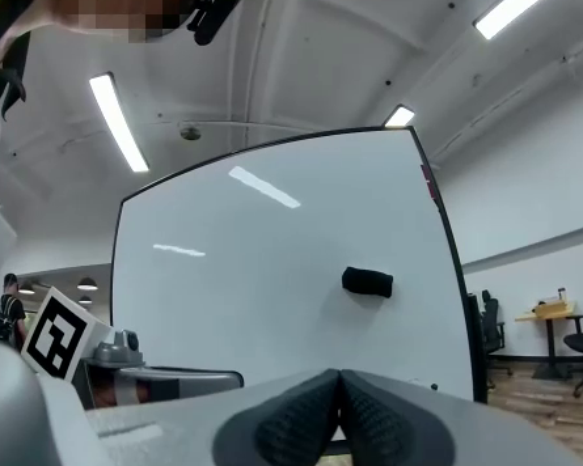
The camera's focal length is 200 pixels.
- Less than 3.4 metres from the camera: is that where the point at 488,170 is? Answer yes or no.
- Yes
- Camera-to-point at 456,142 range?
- 2.11 metres
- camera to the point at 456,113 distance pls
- 1.89 metres
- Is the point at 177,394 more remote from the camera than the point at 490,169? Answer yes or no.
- No
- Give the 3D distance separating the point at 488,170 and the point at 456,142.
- 0.61 metres
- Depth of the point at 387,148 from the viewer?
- 0.56 metres
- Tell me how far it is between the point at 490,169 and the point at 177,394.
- 3.28 metres
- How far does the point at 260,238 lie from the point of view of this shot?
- 0.55 metres
